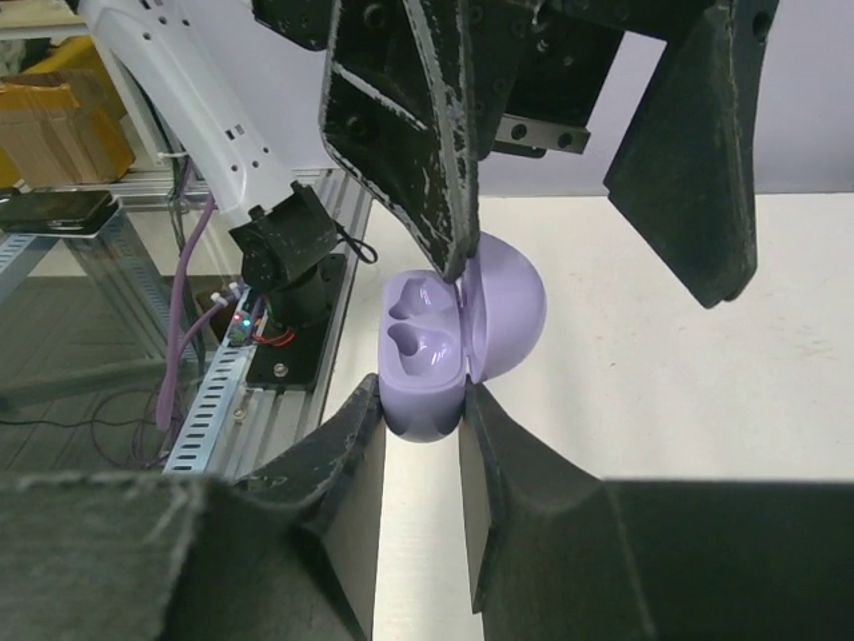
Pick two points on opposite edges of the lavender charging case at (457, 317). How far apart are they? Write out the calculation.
Physical size ≈ 4.6 cm
Edge pixels: (381, 395), (520, 255)
Size in the image = sqrt((520 - 381)^2 + (395 - 255)^2) = 197 px
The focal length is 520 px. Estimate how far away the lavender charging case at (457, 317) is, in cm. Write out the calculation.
Distance = focal length * physical size / size in the image = 520 * 4.6 / 197 = 12.1 cm
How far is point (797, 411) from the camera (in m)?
0.45
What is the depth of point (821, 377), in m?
0.47
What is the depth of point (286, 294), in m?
0.51
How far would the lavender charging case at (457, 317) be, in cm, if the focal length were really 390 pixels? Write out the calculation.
Distance = focal length * physical size / size in the image = 390 * 4.6 / 197 = 9.1 cm
